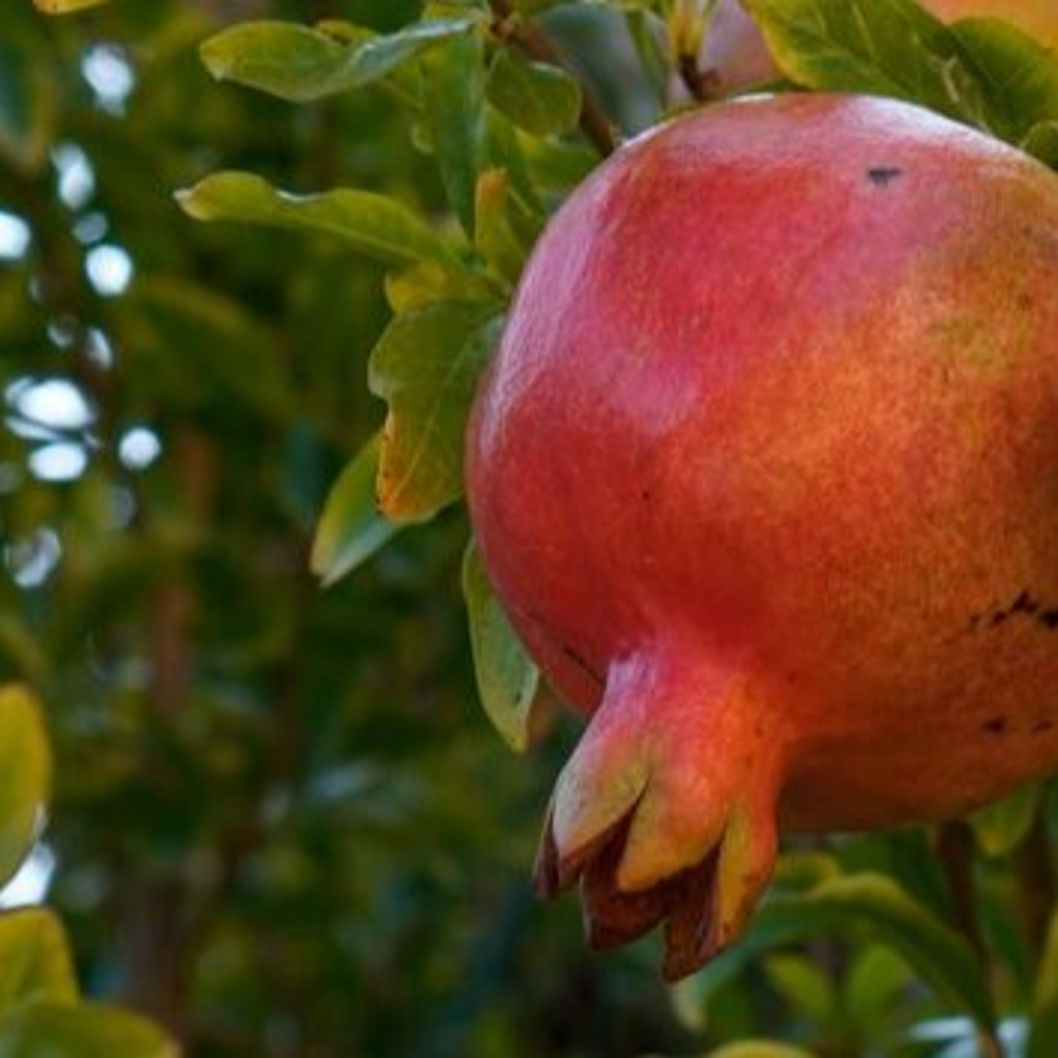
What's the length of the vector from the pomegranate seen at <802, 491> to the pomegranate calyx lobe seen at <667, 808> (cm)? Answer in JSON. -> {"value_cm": 4.1}
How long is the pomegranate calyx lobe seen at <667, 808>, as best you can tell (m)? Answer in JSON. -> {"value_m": 0.038}
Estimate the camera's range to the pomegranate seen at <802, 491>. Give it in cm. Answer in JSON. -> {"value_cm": 46.6}
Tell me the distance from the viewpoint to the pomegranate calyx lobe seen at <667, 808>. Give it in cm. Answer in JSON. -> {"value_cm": 47.6}
